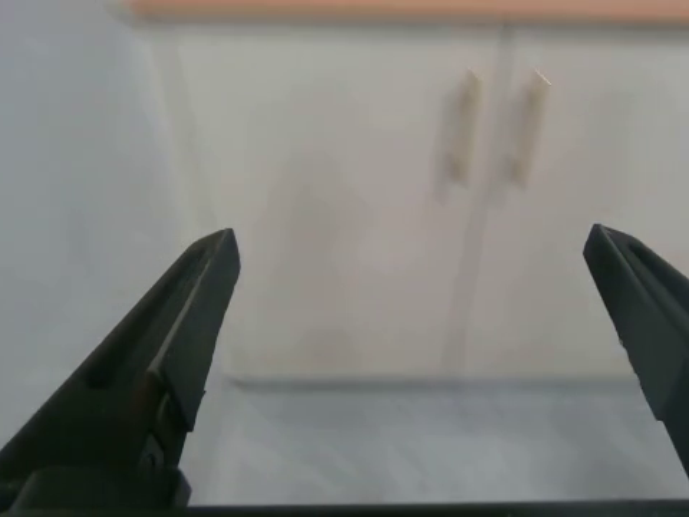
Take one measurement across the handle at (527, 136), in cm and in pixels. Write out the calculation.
Actual size ≈ 14.6 cm
Opposite edges: (517, 181), (541, 75)
Apparent size = √((541 − 517)² + (181 − 75)²) = 109 px
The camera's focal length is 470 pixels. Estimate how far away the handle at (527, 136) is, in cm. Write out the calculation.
Distance from the camera = focal length × actual size / apparent size = 470 × 14.6 / 109 = 63.0 cm
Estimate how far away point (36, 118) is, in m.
0.419
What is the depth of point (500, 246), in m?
0.750
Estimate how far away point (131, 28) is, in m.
0.540
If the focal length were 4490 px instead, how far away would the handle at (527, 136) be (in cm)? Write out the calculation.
Distance from the camera = focal length × actual size / apparent size = 4490 × 14.6 / 109 = 601.4 cm
